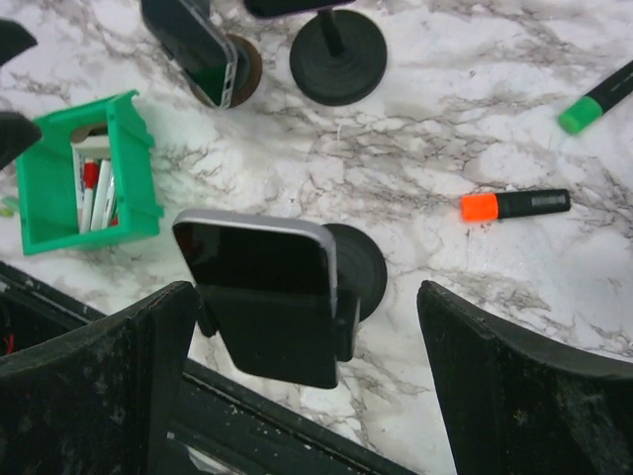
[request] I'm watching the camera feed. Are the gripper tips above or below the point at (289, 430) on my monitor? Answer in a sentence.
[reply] The gripper tips appear above the point at (289, 430) in the picture.
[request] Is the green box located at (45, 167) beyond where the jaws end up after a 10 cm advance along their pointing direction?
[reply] yes
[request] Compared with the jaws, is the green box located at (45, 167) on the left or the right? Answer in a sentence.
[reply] The green box located at (45, 167) is positioned to the gripper's left.
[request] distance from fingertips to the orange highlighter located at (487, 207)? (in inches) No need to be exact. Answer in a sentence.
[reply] The orange highlighter located at (487, 207) sits 12 in from the gripper's fingertips.
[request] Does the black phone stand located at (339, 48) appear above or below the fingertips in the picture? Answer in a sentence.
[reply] In the picture, the black phone stand located at (339, 48) is above the fingertips.
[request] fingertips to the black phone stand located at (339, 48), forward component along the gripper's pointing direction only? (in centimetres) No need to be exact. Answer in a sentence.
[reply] In the gripper's forward direction, the gap from the tips to the black phone stand located at (339, 48) measures 35 cm.
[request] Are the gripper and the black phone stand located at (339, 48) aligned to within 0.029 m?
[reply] no
